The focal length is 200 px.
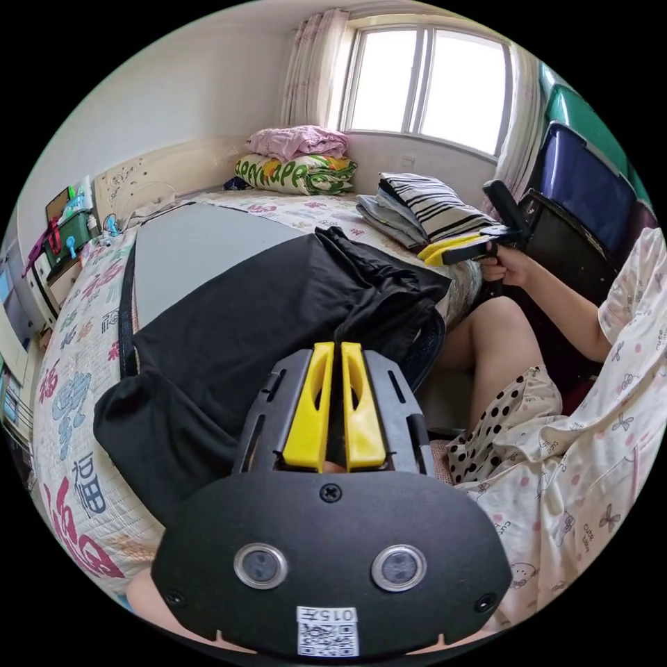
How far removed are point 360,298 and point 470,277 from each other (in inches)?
23.64

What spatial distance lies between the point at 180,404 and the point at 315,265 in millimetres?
360

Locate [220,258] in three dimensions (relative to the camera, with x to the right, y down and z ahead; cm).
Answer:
(-27.9, -19.6, 39.6)

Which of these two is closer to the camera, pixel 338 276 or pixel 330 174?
pixel 338 276

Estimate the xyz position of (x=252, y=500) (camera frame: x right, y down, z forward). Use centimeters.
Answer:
(-2.5, 4.7, 4.3)

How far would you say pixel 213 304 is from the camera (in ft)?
0.996

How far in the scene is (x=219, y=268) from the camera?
37.0 centimetres

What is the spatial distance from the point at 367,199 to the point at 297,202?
0.504 metres

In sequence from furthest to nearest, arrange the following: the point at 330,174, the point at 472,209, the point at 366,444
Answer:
1. the point at 330,174
2. the point at 472,209
3. the point at 366,444

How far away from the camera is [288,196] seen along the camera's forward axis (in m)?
1.149

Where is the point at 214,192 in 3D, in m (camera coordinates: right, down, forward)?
(-1.289, -1.551, 1.453)

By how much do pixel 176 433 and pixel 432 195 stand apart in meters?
0.905

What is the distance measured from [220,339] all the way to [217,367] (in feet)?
0.160

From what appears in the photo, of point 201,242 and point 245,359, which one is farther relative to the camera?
point 201,242

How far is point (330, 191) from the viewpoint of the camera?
4.351ft

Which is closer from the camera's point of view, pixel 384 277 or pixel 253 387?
pixel 253 387

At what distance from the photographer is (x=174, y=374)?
212 millimetres

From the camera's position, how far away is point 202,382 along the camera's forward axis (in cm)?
21.4

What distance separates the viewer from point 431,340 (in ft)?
1.139

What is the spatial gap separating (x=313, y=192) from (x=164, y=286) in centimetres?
139.6

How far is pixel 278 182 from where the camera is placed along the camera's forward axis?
3.883 feet

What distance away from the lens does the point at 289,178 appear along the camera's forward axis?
1.124m

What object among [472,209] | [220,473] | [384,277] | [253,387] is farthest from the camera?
[472,209]
